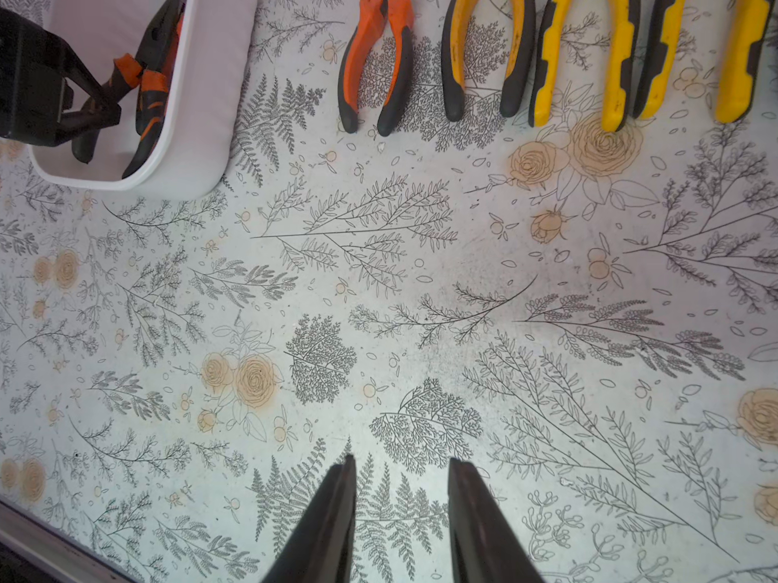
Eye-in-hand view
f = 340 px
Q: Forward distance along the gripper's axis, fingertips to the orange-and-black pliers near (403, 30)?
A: Around 8.8 inches.
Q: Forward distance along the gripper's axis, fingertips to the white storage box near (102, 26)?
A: Around 11.8 inches.
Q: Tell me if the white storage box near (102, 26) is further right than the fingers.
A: No.
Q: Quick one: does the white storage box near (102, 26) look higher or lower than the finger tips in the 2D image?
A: Higher.
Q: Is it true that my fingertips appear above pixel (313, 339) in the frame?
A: No.
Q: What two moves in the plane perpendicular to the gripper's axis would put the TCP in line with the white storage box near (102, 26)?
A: Left: 10.4 inches, then up: 6.0 inches.
